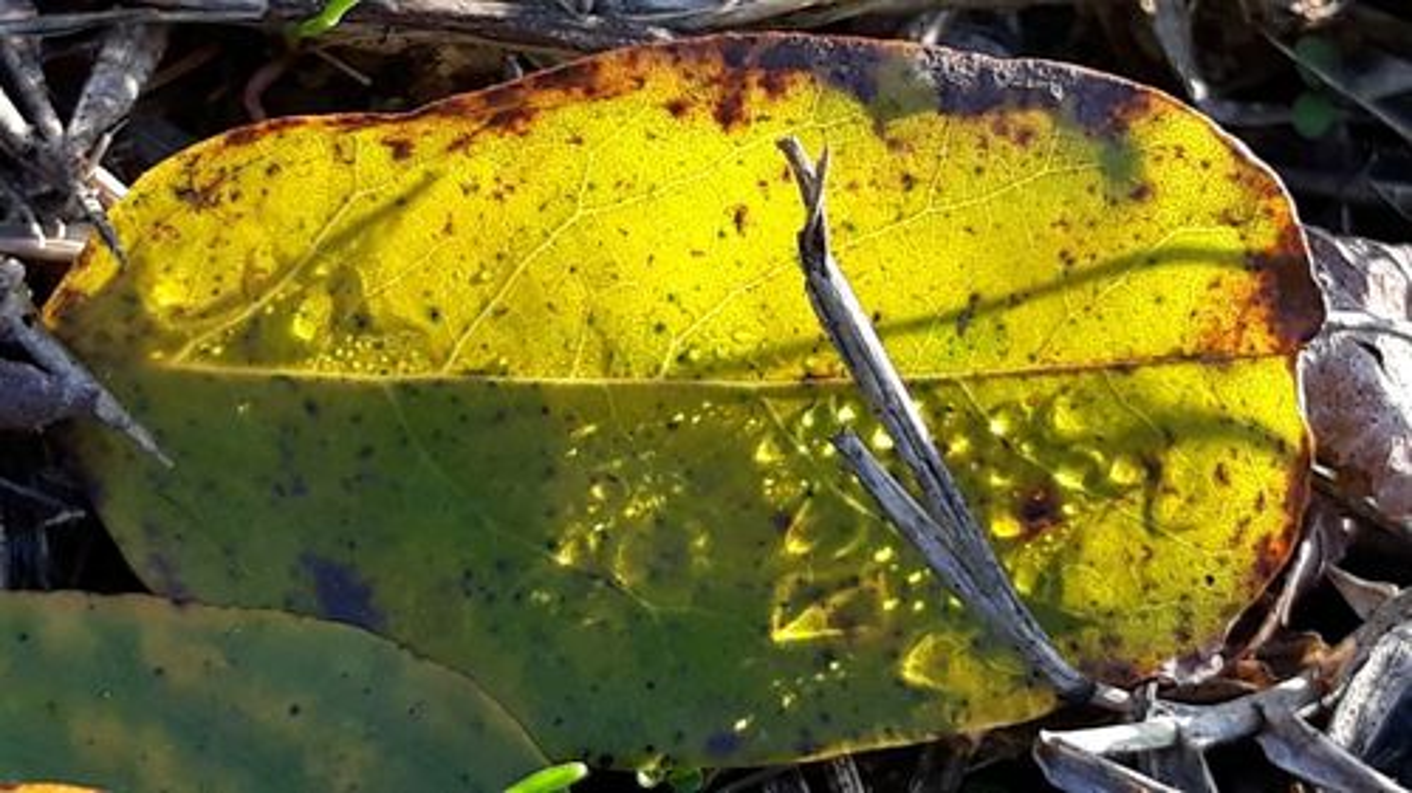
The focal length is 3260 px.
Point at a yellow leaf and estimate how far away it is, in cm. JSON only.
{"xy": [681, 388], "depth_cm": 15.9}
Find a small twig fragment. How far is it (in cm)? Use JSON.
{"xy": [922, 455], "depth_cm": 15.5}
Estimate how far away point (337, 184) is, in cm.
15.7
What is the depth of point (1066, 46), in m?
0.184
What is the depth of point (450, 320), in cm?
15.8
